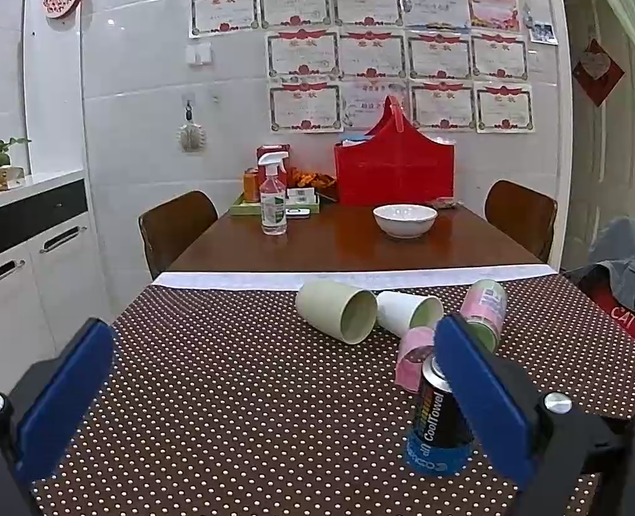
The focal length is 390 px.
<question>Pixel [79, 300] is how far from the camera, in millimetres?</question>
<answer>1483 millimetres</answer>
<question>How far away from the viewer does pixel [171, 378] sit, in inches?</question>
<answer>18.4 inches</answer>
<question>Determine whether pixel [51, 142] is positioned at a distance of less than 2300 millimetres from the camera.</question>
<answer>yes</answer>
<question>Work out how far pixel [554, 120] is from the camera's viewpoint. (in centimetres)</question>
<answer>141.8 centimetres</answer>
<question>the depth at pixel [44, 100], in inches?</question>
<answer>54.2 inches</answer>
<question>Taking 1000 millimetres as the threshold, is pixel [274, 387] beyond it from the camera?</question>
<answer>no</answer>
